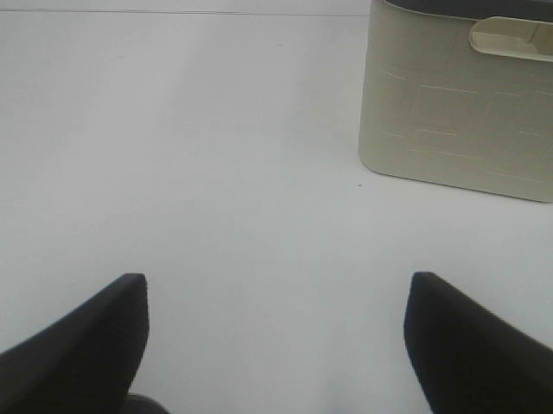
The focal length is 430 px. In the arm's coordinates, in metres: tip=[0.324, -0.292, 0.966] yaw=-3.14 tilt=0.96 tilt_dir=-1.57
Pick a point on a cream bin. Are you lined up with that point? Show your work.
Cream bin: at (458, 103)
Going straight down, the gripper lands: below the picture
Gap right in the picture ≈ 0.156 m
Gap up in the picture ≈ 0.221 m
Picture right, in the arm's axes = (cos(yaw), sin(yaw)) = (cos(-3.14), sin(-3.14)) = (-1.000, -0.002)
Picture up, in the arm's axes = (-sin(yaw), cos(yaw)) = (0.002, -1.000)
Move = gap right * picture right + gap up * picture up = 0.156 * (-1.000, -0.002) + 0.221 * (0.002, -1.000) = (-0.156, -0.221) m
Goal = tip + move = (0.324, -0.292) + (-0.156, -0.221) = (0.168, -0.513) m
Length of the move = sqrt((-0.156)^2 + (-0.221)^2) = 0.271 m
Lined up (within 0.02 m)? 0.271 >= 0.02, so no
